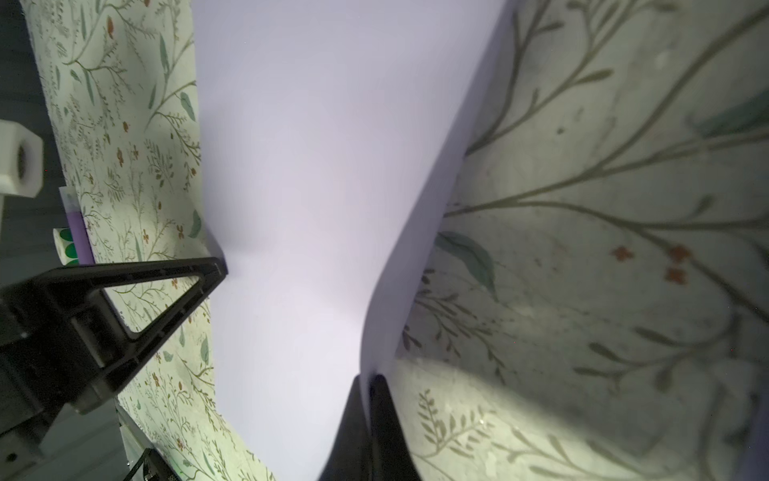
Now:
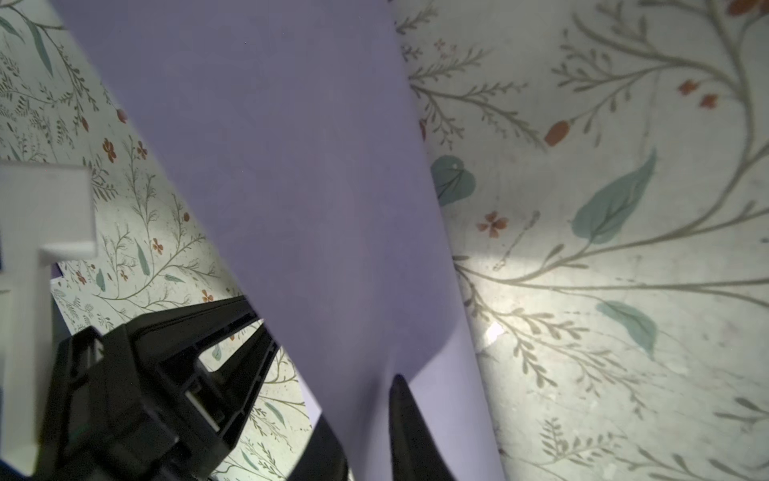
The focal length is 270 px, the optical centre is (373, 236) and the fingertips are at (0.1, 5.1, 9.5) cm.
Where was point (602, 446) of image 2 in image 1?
[476, 427]
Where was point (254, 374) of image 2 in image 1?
[158, 328]
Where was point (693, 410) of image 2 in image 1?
[550, 366]
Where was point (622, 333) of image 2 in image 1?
[462, 270]
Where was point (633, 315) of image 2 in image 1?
[467, 245]
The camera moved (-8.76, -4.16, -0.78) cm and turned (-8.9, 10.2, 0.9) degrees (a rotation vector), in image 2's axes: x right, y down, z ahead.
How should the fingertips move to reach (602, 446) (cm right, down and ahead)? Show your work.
In image 1: (476, 427)
Lens distortion: small
Without the rotation = (476, 427) rotated by (8.9, -10.2, -0.9) degrees = (420, 362)
Shift in x = 420 − 602 = -182 px
Pixels from centre = 420 − 373 = 47 px
Depth = (focal length × move right − pixels from centre × move ahead) / shift = (270 × (-8.76) − 47 × (-0.78)) / (-182) = (-2365.2 − (-36.66)) / (-182) = -2328.54 / (-182) = 12.8 cm
Right of the camera ≈ 11.0 cm
Down from the camera ≈ 9.3 cm
Offset = (right, down, depth) − fingertips = (11.0, 9.3, 12.8) − (0.1, 5.1, 9.5) = (10.9, 4.2, 3.3) cm
If I closed now, would that point be between the fingertips? no
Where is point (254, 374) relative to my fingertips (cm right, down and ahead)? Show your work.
In image 1: (158, 328)
Lens distortion: small
Without the rotation = (158, 328) rotated by (8.9, -10.2, -0.9) degrees = (80, 299)
Shift in x = 80 − 254 = -174 px
Pixels from centre = 80 − 373 = -293 px
Depth = (focal length × move right − pixels from centre × move ahead) / shift = (270 × (-8.76) − (-293) × (-0.78)) / (-174) = (-2365.2 − 228.54) / (-174) = -2593.74 / (-174) = 14.9 cm
Right of the camera ≈ -6.6 cm
Down from the camera ≈ 7.1 cm
Offset = (right, down, depth) − fingertips = (-6.6, 7.1, 14.9) − (0.1, 5.1, 9.5) = (-6.7, 2.0, 5.4) cm
If I closed now, would that point be between the fingertips? no
